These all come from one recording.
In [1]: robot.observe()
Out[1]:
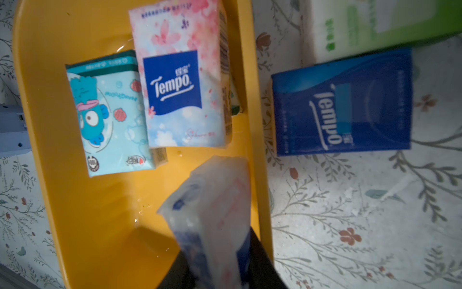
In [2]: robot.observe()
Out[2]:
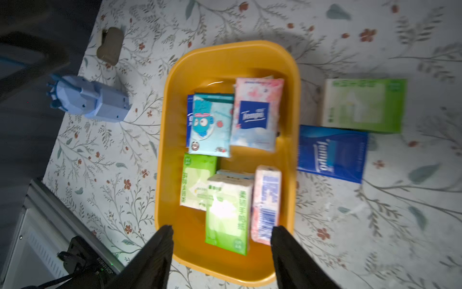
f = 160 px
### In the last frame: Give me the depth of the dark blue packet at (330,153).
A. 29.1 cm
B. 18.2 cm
B

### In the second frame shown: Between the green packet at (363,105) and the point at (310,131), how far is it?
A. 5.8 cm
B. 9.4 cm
A

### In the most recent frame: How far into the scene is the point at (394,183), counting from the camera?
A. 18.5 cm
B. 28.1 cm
A

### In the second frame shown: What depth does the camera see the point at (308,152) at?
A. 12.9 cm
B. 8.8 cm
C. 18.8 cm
C

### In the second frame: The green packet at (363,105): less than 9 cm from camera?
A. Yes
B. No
B

